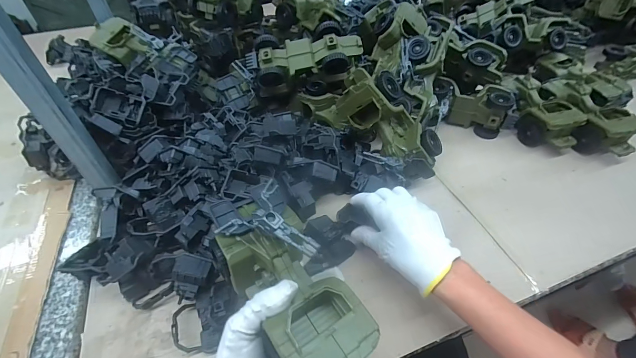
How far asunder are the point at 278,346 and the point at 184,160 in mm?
315

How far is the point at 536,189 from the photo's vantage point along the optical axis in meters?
0.51

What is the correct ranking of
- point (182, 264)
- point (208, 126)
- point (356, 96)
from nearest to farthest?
point (182, 264) < point (356, 96) < point (208, 126)

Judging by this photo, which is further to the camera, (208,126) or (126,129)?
(208,126)

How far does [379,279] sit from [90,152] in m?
0.44

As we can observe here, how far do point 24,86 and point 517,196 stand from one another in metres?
0.69

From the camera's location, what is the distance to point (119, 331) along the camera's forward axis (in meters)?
0.37

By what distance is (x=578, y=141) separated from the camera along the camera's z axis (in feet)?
1.82

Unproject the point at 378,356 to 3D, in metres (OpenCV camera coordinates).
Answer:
(0.069, 0.203, 0.347)

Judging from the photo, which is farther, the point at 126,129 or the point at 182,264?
the point at 126,129

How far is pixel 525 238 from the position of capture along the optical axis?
0.44m

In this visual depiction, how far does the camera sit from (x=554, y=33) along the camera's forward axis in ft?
2.08

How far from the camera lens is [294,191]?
42.5 cm

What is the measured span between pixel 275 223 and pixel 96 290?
1.012ft

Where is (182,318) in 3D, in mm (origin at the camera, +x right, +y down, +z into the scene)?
(-166, 171, 374)

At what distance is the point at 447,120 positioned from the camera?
622 mm

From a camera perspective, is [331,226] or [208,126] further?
[208,126]

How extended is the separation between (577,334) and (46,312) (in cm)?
134.2

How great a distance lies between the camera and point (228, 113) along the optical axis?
1.713ft

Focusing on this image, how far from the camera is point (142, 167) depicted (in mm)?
464

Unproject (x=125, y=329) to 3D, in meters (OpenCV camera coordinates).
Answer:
(-0.234, 0.182, 0.369)

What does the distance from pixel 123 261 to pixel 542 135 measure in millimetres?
689

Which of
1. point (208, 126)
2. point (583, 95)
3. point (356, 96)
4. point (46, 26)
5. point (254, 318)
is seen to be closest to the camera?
point (254, 318)
